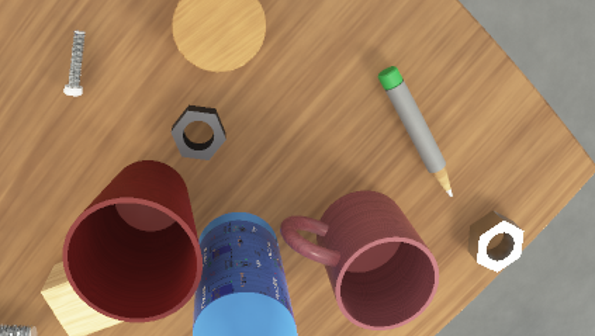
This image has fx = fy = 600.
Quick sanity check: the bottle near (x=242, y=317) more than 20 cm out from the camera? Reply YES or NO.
YES

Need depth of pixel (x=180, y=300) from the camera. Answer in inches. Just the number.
13.3

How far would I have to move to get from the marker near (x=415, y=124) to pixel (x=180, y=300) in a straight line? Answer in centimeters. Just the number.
19.8

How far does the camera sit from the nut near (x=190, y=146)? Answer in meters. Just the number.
0.397

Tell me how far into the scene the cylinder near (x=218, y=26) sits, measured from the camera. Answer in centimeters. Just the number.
36.5

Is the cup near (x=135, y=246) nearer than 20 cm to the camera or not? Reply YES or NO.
NO

